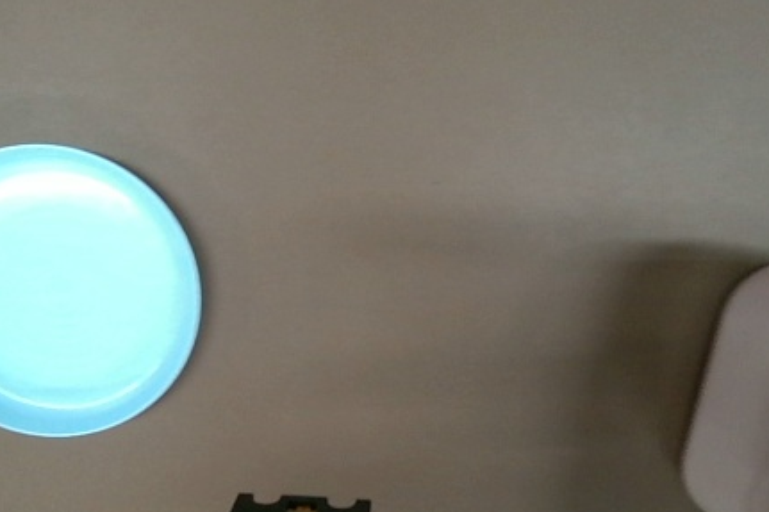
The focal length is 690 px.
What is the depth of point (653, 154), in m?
0.47
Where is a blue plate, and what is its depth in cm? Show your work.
Location: (49, 295)
Endpoints: (47, 145), (47, 436)
Size in pixels = 436 − 145 = 291 px
Actual size ≈ 18.6 cm
Distance = focal length × actual size / size in pixels = 690 × 18.6 / 291 = 44.1 cm
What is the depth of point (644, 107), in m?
0.47
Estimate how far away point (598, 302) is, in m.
0.49
